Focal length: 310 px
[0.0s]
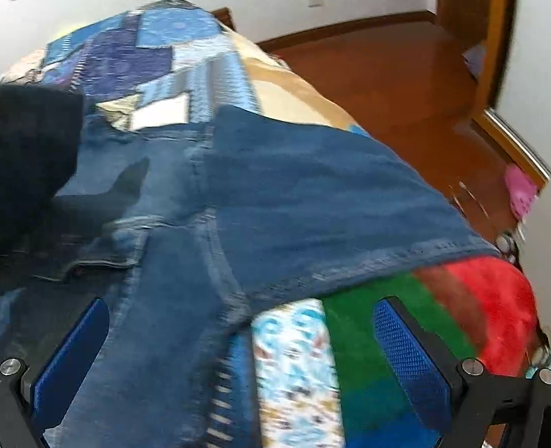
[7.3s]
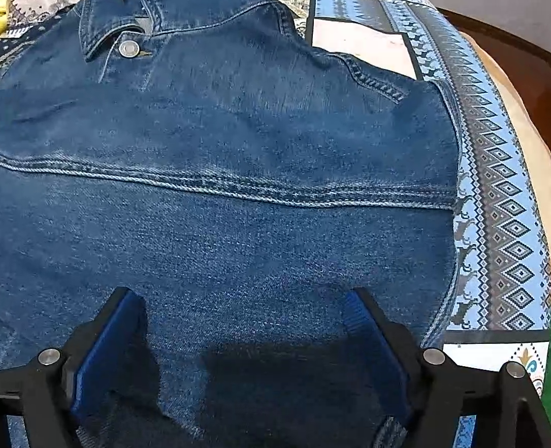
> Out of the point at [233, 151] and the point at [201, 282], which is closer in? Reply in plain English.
Should be the point at [201, 282].
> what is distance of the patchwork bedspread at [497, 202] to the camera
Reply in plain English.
Approximately 0.167 metres.
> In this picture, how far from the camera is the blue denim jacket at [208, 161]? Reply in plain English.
Approximately 0.157 metres.
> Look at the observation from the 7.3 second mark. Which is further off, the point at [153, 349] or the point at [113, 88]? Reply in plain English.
The point at [113, 88].
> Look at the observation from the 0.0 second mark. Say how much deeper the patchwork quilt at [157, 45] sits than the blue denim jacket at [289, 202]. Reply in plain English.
Something like 0.334 metres.
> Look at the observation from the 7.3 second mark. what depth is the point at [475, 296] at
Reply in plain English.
0.147 metres from the camera.
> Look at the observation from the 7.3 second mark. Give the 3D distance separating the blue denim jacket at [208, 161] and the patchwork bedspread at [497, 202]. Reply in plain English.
Around 0.182 metres, point to point.
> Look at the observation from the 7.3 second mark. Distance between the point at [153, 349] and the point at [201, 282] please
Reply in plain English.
Close to 0.036 metres.
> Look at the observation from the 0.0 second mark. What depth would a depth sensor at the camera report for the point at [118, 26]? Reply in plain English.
0.575 metres or so.
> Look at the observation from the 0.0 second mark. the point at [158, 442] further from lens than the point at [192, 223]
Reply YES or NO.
NO
